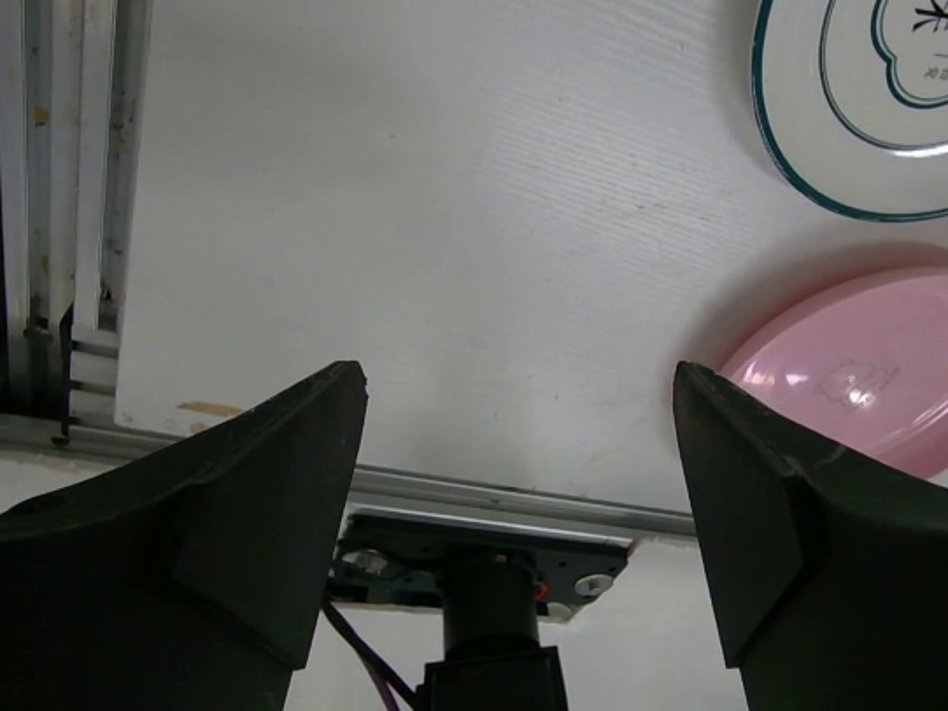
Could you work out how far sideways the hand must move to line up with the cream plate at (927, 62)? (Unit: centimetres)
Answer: 15.9 right
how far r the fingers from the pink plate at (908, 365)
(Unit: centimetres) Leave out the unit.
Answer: 33.2
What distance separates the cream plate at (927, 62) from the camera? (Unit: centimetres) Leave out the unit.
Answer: 26.8
